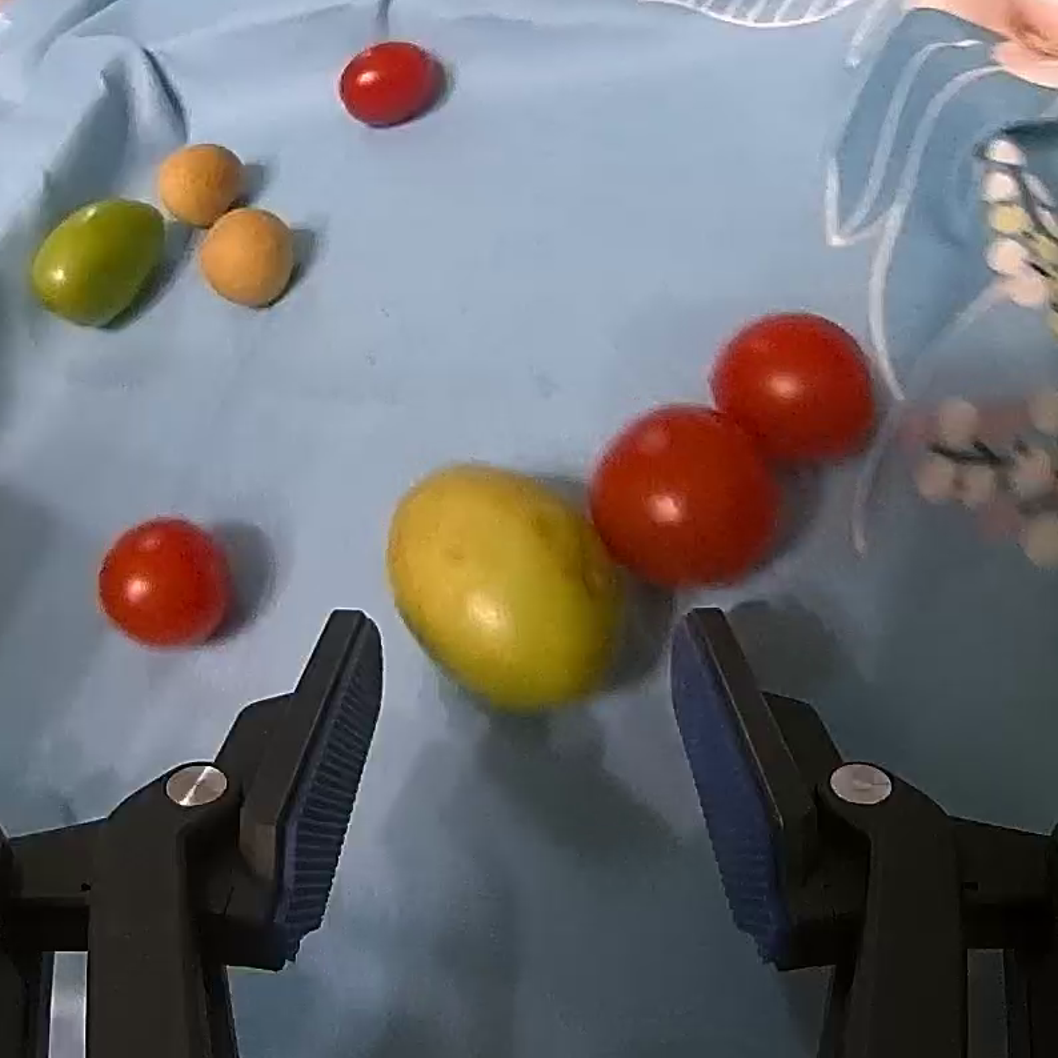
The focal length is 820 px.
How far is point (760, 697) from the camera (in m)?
0.093
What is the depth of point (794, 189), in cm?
18.9
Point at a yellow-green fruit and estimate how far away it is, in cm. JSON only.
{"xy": [504, 605], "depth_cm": 11.7}
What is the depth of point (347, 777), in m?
0.092
